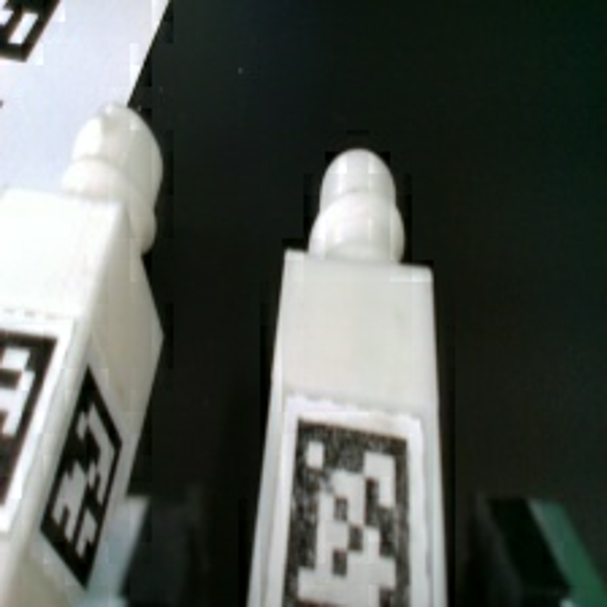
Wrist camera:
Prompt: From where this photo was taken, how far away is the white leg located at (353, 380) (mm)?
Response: 79 mm.

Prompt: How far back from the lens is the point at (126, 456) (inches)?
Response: 3.9 in.

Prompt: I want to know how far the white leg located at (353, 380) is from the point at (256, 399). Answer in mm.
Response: 38 mm.

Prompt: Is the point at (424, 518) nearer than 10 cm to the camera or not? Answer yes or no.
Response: Yes.

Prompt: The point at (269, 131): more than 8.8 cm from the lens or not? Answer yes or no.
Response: Yes.

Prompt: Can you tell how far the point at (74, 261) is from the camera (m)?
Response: 0.090 m.

